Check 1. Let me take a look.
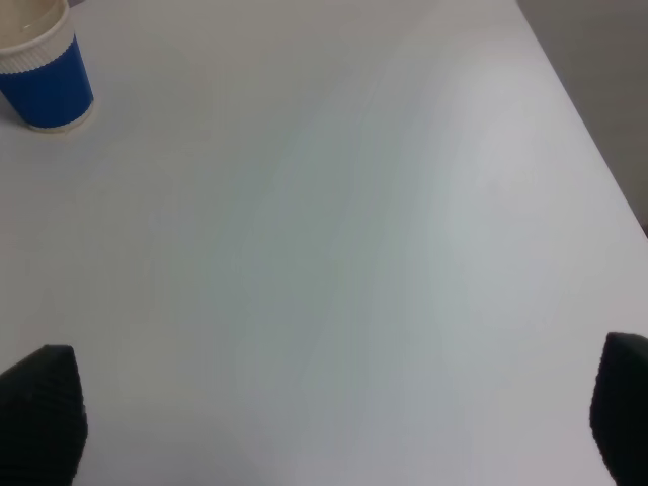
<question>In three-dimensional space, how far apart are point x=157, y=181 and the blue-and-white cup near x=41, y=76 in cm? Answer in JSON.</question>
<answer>{"value_cm": 10.6}</answer>
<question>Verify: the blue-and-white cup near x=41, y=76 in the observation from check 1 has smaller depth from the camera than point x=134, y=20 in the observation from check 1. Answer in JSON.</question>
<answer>{"value": true}</answer>
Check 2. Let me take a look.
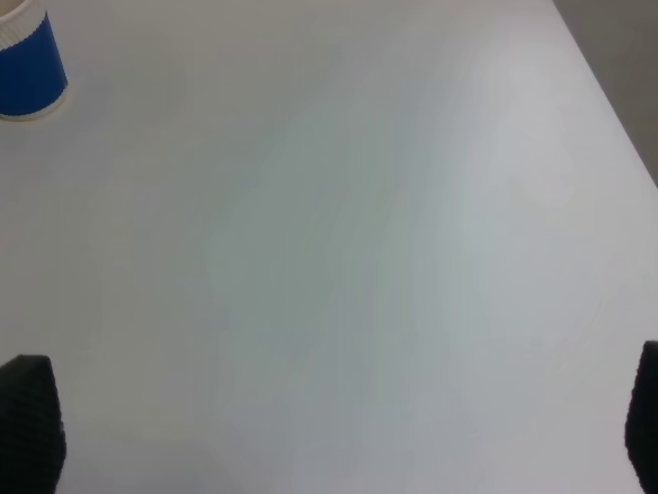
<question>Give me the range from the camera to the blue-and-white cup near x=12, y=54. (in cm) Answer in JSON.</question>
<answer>{"value_cm": 43.1}</answer>
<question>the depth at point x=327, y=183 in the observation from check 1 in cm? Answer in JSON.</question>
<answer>{"value_cm": 43.1}</answer>
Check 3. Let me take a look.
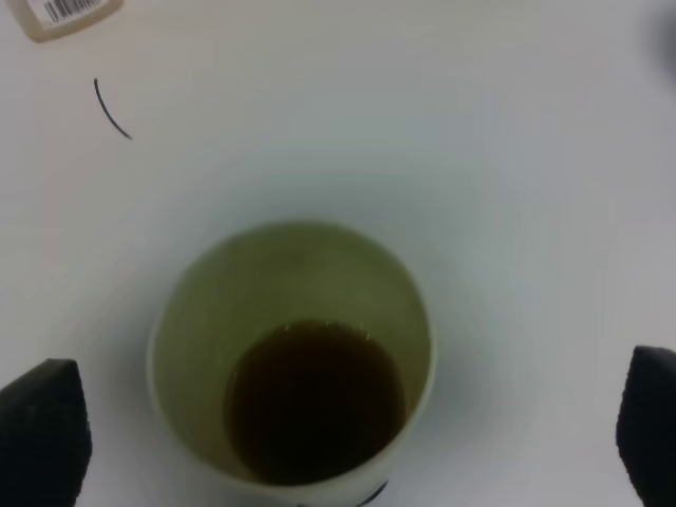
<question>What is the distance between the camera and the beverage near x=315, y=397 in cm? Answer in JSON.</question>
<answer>{"value_cm": 23.6}</answer>
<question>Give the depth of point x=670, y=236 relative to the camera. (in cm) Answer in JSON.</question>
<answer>{"value_cm": 26.8}</answer>
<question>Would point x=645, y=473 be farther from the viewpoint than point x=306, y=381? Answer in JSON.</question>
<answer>{"value": false}</answer>
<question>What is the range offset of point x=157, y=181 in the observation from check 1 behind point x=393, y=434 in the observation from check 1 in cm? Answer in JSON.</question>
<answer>{"value_cm": 11.5}</answer>
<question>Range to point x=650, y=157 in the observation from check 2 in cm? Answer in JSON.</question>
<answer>{"value_cm": 97.9}</answer>
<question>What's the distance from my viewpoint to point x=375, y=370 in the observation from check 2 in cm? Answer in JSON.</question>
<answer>{"value_cm": 35.1}</answer>
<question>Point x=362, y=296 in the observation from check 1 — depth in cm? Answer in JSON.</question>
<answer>{"value_cm": 37.4}</answer>
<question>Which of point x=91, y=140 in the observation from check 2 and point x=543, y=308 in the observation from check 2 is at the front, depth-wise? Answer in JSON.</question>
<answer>{"value": "point x=543, y=308 in the observation from check 2"}</answer>
